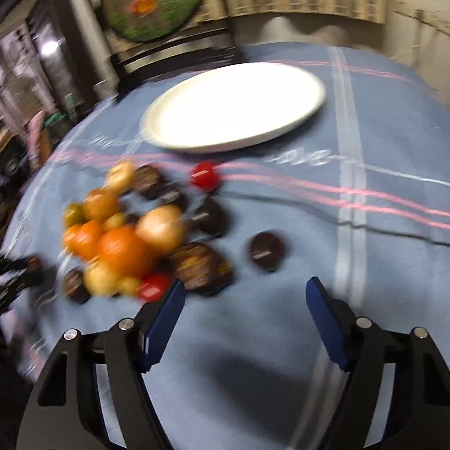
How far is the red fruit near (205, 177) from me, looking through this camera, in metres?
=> 0.193 m
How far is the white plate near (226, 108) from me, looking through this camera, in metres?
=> 0.281 m
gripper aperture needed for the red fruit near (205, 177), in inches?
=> 1.1 in
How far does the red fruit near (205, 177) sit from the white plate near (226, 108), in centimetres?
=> 15.7 cm
